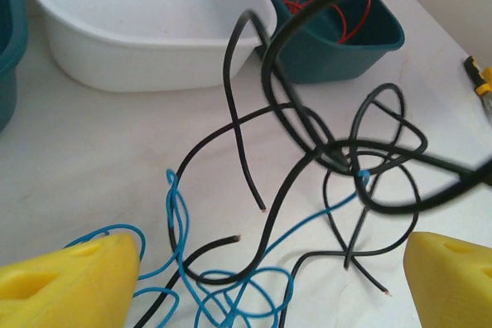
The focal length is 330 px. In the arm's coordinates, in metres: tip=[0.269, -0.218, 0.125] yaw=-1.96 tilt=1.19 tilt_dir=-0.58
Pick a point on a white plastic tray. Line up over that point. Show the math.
White plastic tray: at (132, 55)
Where the gripper would land: (180, 316)
Gap right in the image ≈ -0.061 m
Gap up in the image ≈ 0.121 m
Image right, in the arm's axes = (cos(yaw), sin(yaw)) = (cos(-1.96), sin(-1.96)) = (-0.379, -0.925)
Image up, in the arm's axes = (-sin(yaw), cos(yaw)) = (0.925, -0.379)
Move = gap right × image right + gap up × image up = -0.061 × (-0.379, -0.925) + 0.121 × (0.925, -0.379) = (0.135, 0.011) m
Target = tip + move = (0.269, -0.218) + (0.135, 0.011) = (0.404, -0.207) m
Length of the move = √(0.135² + 0.011²) = 0.135 m
Lined up already (within 0.02 m)? 0.135 ≥ 0.02, so no
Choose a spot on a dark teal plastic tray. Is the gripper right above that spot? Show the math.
Dark teal plastic tray: at (369, 38)
Where the gripper would land: (180, 316)
Gap right in the image ≈ 0.161 m
Gap up in the image ≈ 0.290 m
Image right, in the arm's axes = (cos(yaw), sin(yaw)) = (cos(-1.96), sin(-1.96)) = (-0.379, -0.925)
Image up, in the arm's axes = (-sin(yaw), cos(yaw)) = (0.925, -0.379)
Move = gap right × image right + gap up × image up = 0.161 × (-0.379, -0.925) + 0.290 × (0.925, -0.379) = (0.207, -0.259) m
Target = tip + move = (0.269, -0.218) + (0.207, -0.259) = (0.476, -0.477) m
Length of the move = √(0.207² + (-0.259)²) = 0.332 m
Lined up (within 0.02 m)? 0.332 ≥ 0.02, so no
